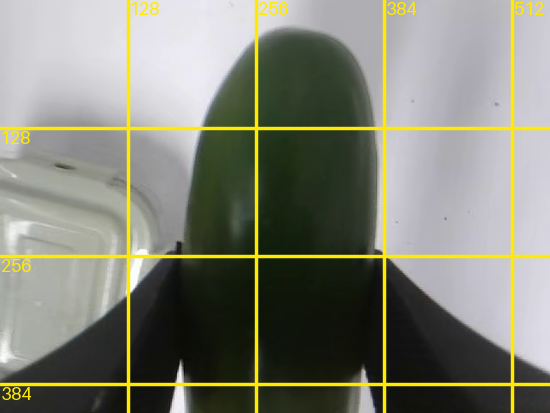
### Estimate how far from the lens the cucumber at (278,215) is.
Roughly 9.3 cm.

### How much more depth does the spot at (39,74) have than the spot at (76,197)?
Roughly 4.4 cm.

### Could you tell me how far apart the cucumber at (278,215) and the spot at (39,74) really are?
Roughly 23.0 cm.

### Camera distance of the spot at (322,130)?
Roughly 9.4 cm.

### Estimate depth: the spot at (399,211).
Roughly 26.0 cm.

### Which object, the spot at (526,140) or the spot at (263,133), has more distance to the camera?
The spot at (526,140).

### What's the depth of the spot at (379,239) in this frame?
Roughly 26.5 cm.

